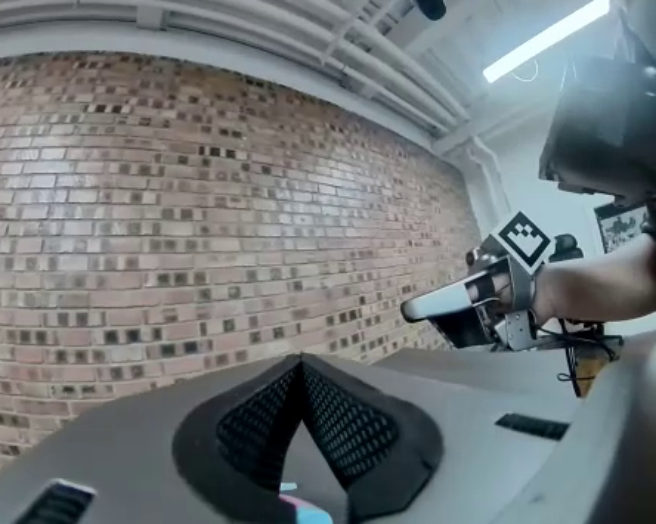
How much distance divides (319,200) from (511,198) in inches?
115.68

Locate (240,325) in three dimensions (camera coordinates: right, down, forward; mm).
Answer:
(-327, 246, 798)

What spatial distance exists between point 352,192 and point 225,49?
131.9 cm

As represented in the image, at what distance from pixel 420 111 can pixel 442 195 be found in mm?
950

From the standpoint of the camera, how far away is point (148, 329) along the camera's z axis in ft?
1.995

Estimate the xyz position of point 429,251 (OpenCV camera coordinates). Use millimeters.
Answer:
(835, -74, 1782)

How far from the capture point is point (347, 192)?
4.456ft

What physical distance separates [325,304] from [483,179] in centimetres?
310.6

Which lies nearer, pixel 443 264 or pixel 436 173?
pixel 443 264

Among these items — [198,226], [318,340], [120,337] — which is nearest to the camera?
[120,337]

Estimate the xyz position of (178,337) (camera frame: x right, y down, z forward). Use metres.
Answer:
(-0.506, 0.273, 0.659)

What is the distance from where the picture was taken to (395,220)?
5.209 feet

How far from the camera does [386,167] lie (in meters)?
1.743

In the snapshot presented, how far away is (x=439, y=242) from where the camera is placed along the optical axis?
1.951 metres

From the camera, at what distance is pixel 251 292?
2.821ft

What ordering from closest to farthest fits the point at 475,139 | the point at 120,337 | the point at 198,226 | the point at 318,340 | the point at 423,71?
the point at 120,337
the point at 198,226
the point at 318,340
the point at 423,71
the point at 475,139

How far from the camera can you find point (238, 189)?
940mm

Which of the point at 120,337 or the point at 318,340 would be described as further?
the point at 318,340

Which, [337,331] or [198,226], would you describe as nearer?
[198,226]

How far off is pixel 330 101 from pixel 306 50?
0.437 metres

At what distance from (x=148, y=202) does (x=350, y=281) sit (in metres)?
1.008

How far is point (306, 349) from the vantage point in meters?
0.921

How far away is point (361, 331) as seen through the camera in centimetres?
111.9
